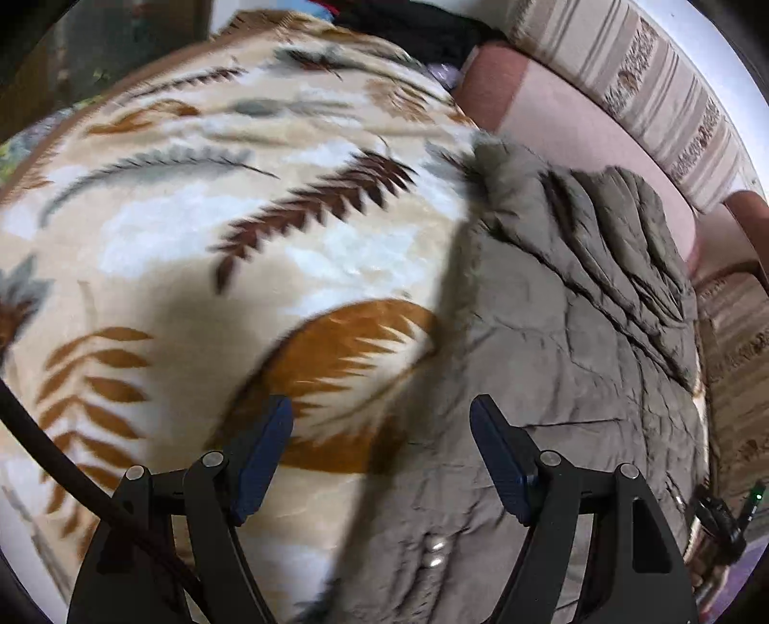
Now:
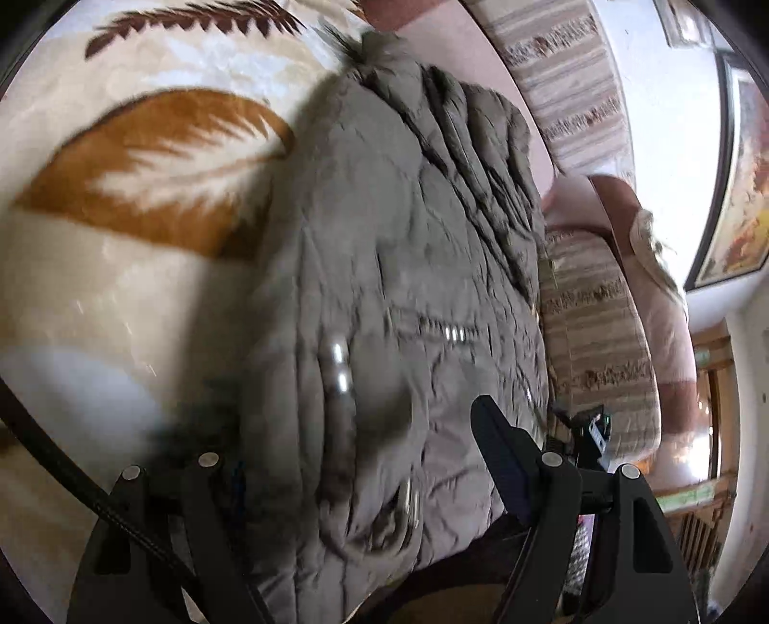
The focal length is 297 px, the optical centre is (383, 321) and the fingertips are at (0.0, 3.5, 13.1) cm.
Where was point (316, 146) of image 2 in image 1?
[454, 358]
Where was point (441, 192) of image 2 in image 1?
[589, 329]
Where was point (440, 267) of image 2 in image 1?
[585, 422]
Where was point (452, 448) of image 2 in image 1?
[576, 584]
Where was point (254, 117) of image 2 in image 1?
[398, 321]
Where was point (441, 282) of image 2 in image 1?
[583, 441]
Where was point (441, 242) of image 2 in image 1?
[589, 391]
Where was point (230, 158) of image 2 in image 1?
[385, 376]
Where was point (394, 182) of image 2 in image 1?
[538, 356]
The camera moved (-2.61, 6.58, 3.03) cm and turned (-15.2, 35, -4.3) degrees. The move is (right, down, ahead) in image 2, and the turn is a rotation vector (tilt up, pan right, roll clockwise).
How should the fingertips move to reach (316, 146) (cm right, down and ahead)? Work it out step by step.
Same point in image 1: (454, 358)
Lens distortion: too large to triangulate
Depth ~ 12.0 cm
Right of the camera ~ -3.2 cm
Down from the camera ~ -8.3 cm
Offset = (right, down, depth) - fingertips = (-3.2, -8.3, 12.0) - (0.0, 3.5, 13.1) = (-3.2, -11.8, -1.1) cm
Between the fingers? no
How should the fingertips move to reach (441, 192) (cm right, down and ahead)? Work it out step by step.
Same point in image 1: (589, 329)
Lens distortion: too large to triangulate
Depth ~ 25.3 cm
Right of the camera ~ 5.4 cm
Down from the camera ~ -12.0 cm
Offset = (right, down, depth) - fingertips = (5.4, -12.0, 25.3) - (0.0, 3.5, 13.1) = (5.4, -15.5, 12.2) cm
Between the fingers? no
